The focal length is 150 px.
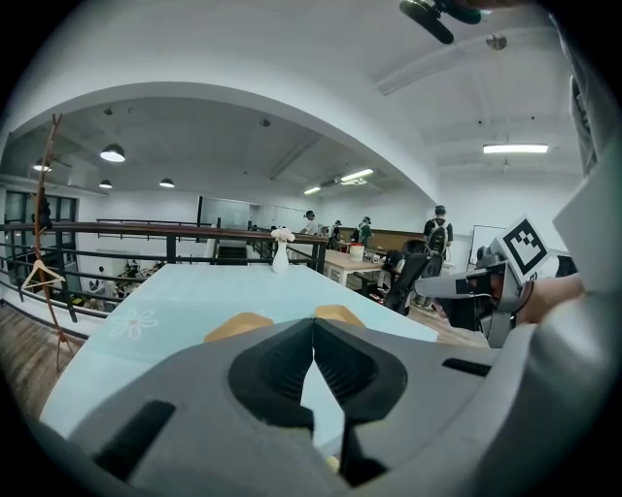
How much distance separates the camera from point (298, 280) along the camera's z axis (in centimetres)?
83.6

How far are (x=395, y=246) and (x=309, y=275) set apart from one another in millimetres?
4265

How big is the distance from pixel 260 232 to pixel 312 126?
46.89 inches

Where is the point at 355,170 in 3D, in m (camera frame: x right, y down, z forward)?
(1.470, -2.612, 4.488)

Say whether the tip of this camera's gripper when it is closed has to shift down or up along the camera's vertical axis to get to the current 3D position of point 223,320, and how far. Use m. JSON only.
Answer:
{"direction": "down", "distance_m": 0.165}

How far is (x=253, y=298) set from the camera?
547mm

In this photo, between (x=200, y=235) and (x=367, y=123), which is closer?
(x=200, y=235)

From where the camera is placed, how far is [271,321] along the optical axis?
0.358m

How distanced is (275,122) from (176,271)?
12.088 feet

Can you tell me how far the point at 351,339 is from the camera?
0.248 ft

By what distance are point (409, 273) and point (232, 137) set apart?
4.894 meters

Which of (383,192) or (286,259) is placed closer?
(286,259)

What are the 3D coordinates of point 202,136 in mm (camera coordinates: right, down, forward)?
(-3011, -3105, 2924)

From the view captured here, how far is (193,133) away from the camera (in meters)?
2.722

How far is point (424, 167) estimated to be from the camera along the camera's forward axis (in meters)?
2.411

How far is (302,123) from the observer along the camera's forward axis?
120.7 cm

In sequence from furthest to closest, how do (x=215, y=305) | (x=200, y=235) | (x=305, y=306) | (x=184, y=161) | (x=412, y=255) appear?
(x=184, y=161) → (x=412, y=255) → (x=200, y=235) → (x=305, y=306) → (x=215, y=305)

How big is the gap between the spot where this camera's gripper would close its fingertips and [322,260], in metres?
1.337

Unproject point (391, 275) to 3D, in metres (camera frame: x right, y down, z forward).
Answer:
(0.990, 0.339, 1.678)

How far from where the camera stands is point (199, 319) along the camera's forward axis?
0.346 meters

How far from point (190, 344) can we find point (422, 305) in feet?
10.359

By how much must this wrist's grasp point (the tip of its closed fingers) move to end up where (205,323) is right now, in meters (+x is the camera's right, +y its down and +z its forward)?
(-0.309, 0.163, 0.229)

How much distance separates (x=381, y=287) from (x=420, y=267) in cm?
70.7

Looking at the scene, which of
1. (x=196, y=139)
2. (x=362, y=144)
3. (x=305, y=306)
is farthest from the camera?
(x=196, y=139)

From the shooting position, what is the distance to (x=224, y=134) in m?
3.006

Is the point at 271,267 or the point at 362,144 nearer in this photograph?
the point at 271,267

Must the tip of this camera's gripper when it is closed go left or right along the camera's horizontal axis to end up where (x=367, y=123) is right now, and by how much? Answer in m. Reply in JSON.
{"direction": "right", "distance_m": 0.707}
